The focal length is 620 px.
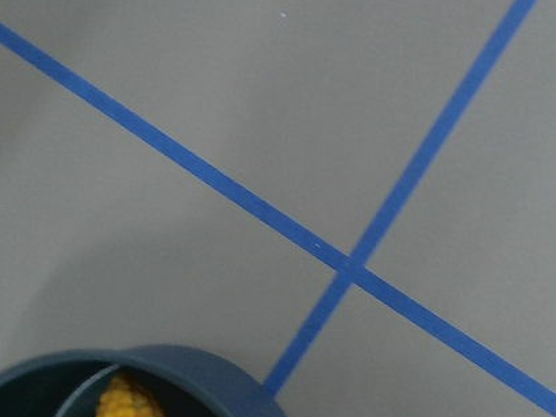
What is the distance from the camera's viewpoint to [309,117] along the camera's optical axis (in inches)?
13.66

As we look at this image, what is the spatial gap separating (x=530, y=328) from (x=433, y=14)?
6.93 inches

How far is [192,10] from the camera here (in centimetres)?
36.9

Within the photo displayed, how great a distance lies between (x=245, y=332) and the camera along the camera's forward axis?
0.341 metres

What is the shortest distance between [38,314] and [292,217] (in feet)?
0.515

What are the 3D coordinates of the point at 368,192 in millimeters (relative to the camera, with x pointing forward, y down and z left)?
(335, -8, -49)

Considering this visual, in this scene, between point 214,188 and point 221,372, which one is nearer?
point 221,372

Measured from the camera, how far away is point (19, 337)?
36.9cm

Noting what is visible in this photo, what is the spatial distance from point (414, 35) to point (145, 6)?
0.516ft

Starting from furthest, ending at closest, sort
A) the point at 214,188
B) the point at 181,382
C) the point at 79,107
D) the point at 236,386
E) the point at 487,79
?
the point at 79,107 → the point at 214,188 → the point at 487,79 → the point at 236,386 → the point at 181,382

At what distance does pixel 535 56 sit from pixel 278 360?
0.213m

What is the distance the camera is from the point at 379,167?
0.336 m

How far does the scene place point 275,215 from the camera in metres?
0.345

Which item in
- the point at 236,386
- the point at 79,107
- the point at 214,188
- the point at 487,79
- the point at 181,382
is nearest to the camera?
the point at 181,382

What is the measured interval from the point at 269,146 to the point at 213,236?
0.193 feet

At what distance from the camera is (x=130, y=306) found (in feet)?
1.171

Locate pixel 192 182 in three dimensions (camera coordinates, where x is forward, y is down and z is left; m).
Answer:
(0.357, -0.015, 0.048)

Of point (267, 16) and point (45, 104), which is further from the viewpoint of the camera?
point (45, 104)

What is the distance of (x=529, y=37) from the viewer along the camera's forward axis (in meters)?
0.326

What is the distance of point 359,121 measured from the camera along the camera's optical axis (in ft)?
1.118

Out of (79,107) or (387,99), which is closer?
(387,99)

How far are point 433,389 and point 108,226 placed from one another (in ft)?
0.660

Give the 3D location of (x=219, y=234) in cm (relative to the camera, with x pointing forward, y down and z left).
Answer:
(35.1, 1.5, 3.2)
